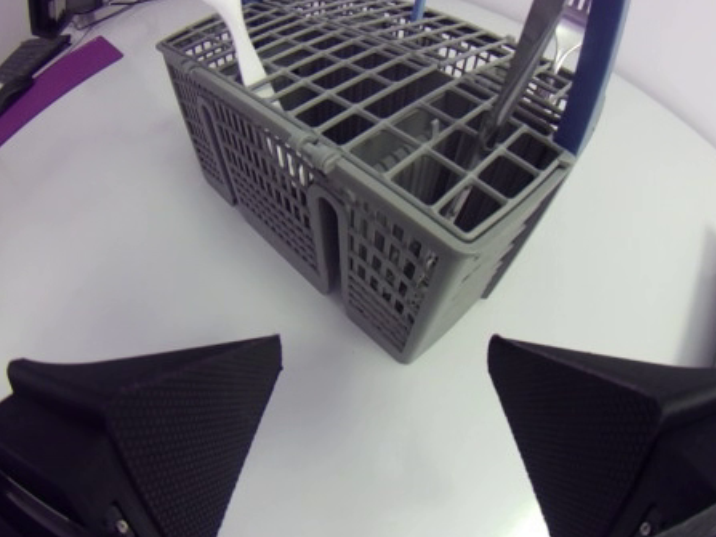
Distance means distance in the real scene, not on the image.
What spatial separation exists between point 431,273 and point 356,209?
0.034 metres

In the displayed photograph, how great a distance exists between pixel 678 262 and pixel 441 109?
277 millimetres

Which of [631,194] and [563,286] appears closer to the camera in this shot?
[563,286]

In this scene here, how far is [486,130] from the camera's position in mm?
102

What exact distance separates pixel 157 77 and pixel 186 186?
0.234 meters

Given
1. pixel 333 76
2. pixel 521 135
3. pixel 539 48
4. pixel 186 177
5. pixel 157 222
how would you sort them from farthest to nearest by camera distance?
1. pixel 186 177
2. pixel 157 222
3. pixel 333 76
4. pixel 521 135
5. pixel 539 48

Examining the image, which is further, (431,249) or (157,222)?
(157,222)

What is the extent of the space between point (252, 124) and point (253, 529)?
19.3 cm

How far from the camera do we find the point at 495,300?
0.705 feet

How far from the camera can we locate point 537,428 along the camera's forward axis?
2.88 inches

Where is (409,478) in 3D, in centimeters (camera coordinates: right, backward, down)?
(2.4, -16.2, 10.7)

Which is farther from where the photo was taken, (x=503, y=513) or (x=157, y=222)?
(x=157, y=222)

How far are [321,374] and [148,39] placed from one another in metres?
0.608

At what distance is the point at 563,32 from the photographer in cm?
14.6

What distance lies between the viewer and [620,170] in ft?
0.946

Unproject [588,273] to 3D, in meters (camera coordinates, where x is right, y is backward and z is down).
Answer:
(0.165, -0.225, 0.005)

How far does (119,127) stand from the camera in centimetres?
31.2

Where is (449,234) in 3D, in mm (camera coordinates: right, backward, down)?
(24, -93, -9)

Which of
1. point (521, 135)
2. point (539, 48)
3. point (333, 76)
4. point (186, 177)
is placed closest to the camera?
point (539, 48)

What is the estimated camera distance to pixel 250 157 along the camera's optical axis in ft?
0.556

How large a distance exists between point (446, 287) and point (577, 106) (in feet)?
0.253

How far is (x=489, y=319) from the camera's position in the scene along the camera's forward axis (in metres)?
0.208

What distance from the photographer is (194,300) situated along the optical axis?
0.213m
